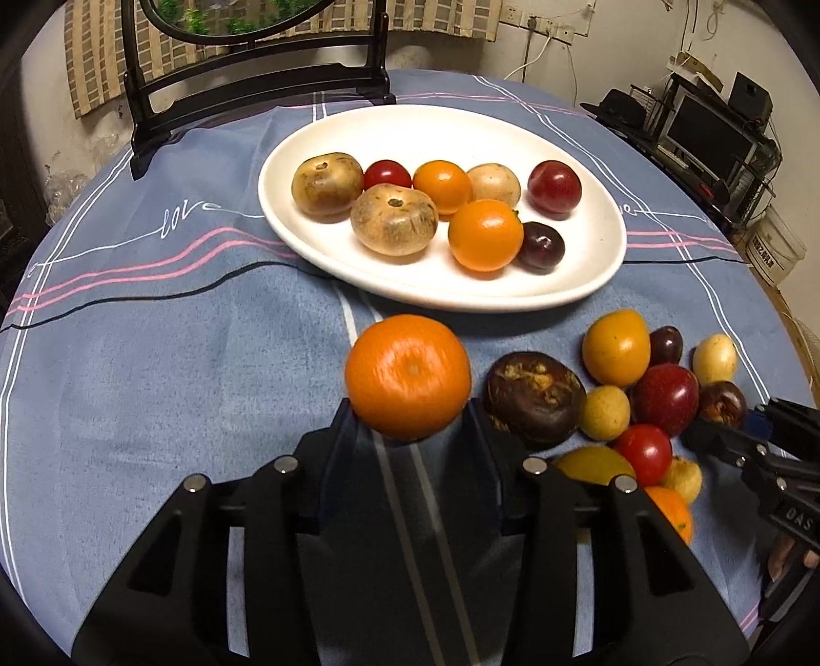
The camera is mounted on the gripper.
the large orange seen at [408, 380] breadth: 4.3 cm.
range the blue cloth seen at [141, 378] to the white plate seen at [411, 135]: 28.2 cm.
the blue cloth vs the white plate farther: The white plate.
